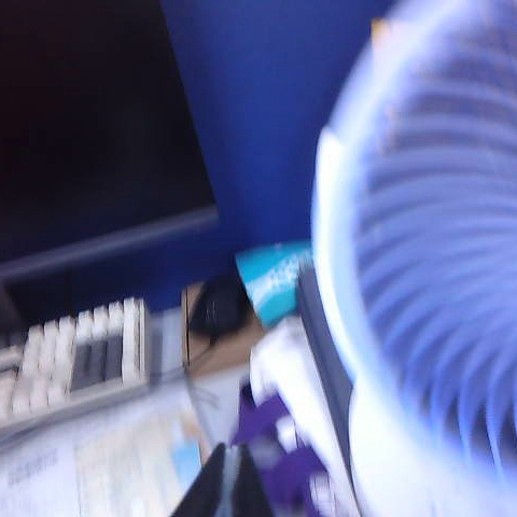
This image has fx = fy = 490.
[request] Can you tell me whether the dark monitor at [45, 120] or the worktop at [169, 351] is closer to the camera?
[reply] I'd say the dark monitor.
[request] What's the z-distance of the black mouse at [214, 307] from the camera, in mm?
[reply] 601 millimetres from the camera.
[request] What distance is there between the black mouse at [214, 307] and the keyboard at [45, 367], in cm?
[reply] Best guess: 21.1 centimetres.
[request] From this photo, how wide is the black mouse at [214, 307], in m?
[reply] 0.078 metres, roughly.
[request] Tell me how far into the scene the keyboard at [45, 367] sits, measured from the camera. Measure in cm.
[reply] Its depth is about 58.5 centimetres.
